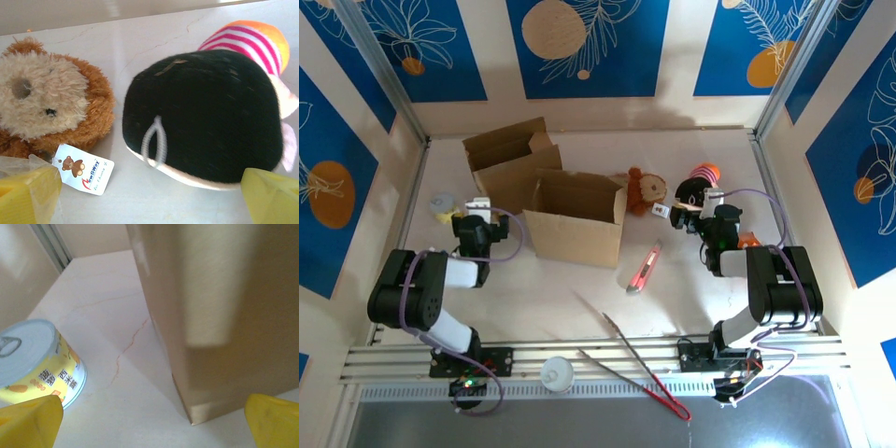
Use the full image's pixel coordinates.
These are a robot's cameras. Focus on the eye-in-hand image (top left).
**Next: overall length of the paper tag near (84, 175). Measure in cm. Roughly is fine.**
5 cm.

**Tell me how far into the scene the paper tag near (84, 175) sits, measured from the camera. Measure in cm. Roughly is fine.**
17 cm.

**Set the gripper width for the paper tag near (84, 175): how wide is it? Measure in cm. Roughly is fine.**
3 cm.

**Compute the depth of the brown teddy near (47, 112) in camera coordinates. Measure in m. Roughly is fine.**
0.15 m.

